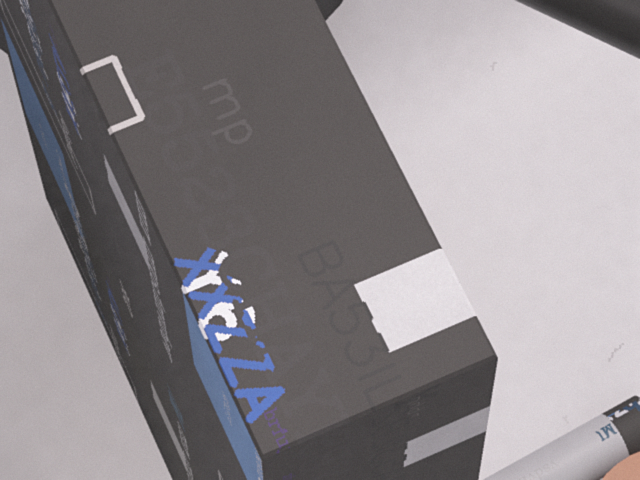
What is the distance between the camera and the point at (307, 454)?
a) 21 inches
b) 44 inches
a)
What is the distance between the camera and the point at (279, 136)?
a) 22 inches
b) 41 inches
a)
What is the distance between the camera and the point at (150, 424)?
a) 32 inches
b) 61 inches
a)
What is the distance between the camera and the point at (479, 401)?
a) 6 inches
b) 22 inches
c) 42 inches
d) 11 inches
b)
What is the distance between the camera and the point at (250, 94)?
a) 66 inches
b) 38 inches
c) 115 inches
d) 22 inches
d)
